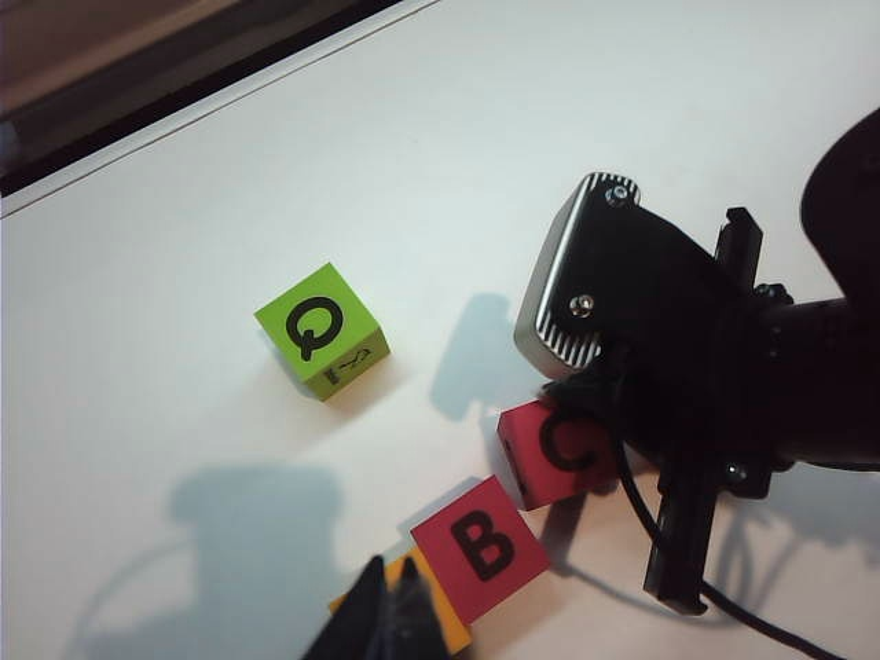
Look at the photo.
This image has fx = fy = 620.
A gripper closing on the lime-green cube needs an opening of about 5.1 cm.
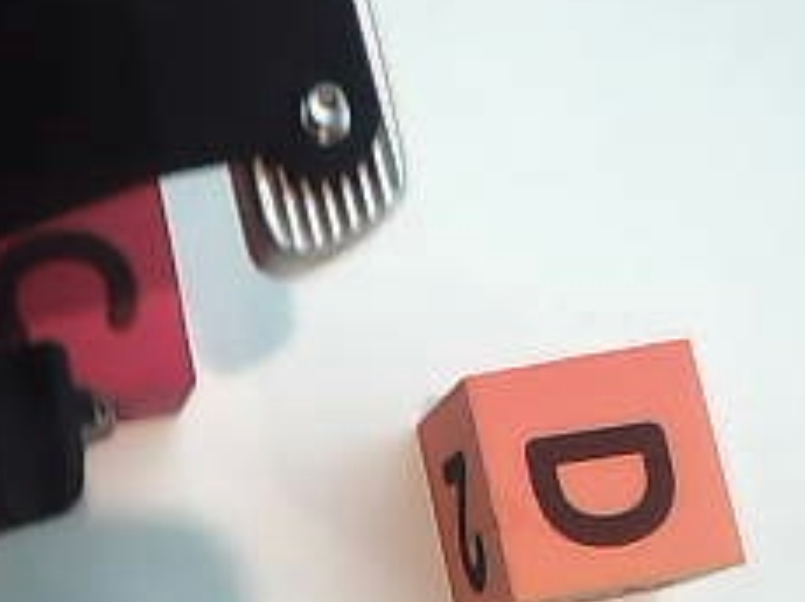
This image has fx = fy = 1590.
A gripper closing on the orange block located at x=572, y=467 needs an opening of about 6.4 cm.
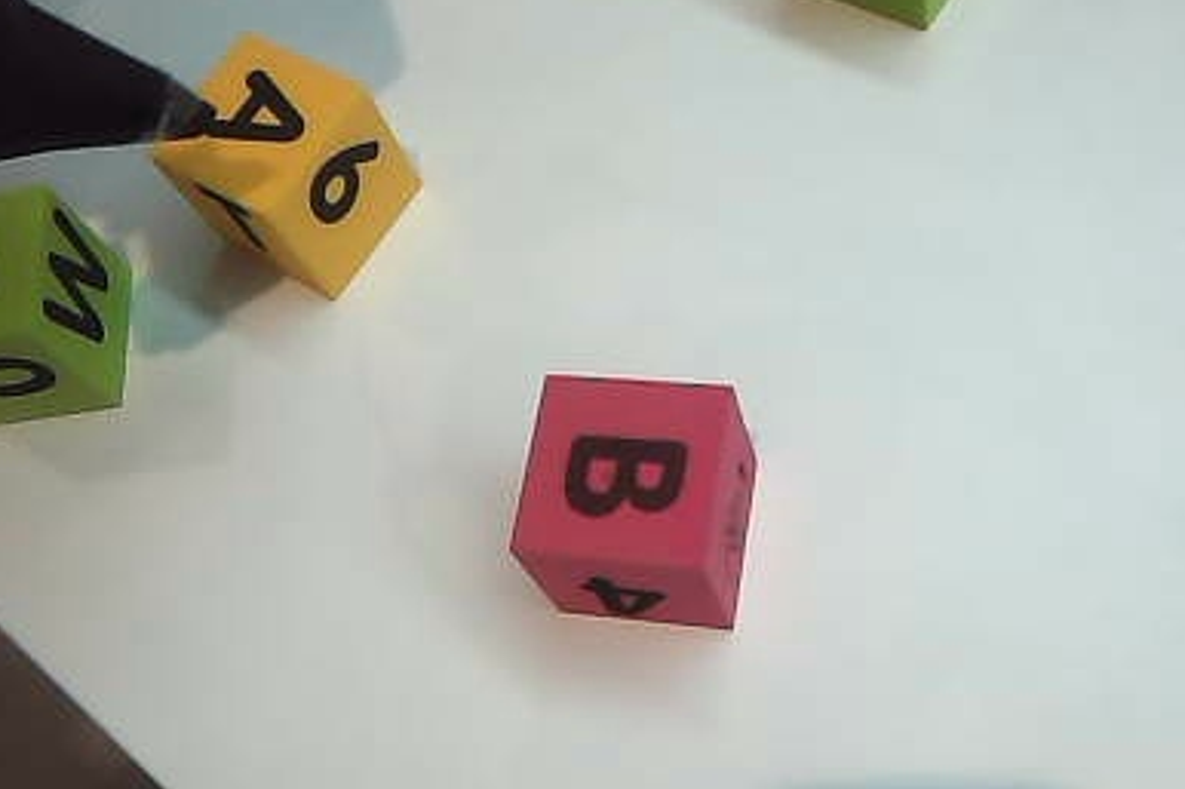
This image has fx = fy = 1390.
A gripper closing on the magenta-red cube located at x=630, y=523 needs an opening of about 6.0 cm.
